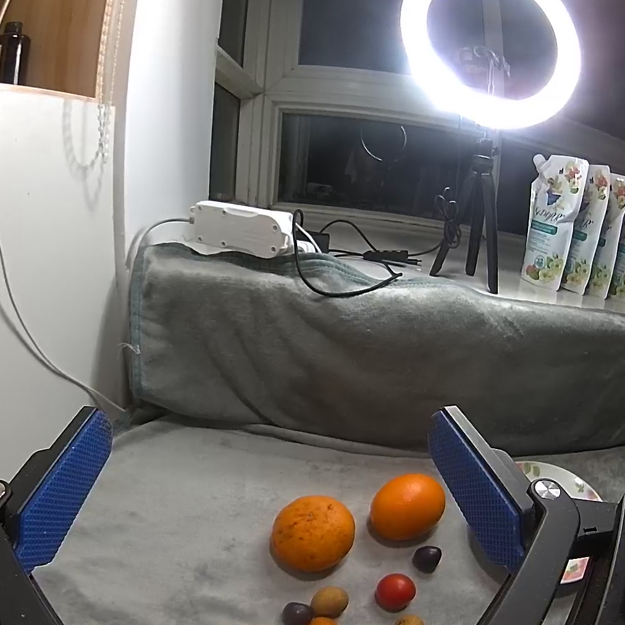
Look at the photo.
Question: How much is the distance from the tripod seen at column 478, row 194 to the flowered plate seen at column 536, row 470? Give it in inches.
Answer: around 14.5 inches

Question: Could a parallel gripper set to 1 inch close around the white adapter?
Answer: no

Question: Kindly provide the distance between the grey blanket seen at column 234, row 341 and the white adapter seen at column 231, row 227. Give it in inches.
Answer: around 5.3 inches

